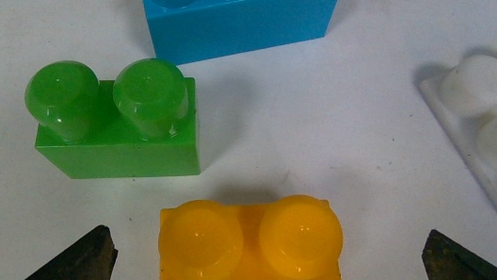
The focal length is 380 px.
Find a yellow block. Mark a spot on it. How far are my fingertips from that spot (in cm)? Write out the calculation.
Where the fingertips would meet: at (266, 239), depth: about 10.2 cm
Yellow block: at (282, 245), depth: about 11.5 cm
Ahead = object depth - fingertip depth = 11.5 - 10.2 = 1.3 cm
Right of the fingertips: about 0.6 cm
Down from the fingertips: about 0.4 cm
Distance = sqrt(ahead^2 + right^2 + down^2) = sqrt(1.3^2 + 0.6^2 + 0.4^2) = 1.5 cm
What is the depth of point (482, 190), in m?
0.18
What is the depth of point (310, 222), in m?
0.12
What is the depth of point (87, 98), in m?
0.13
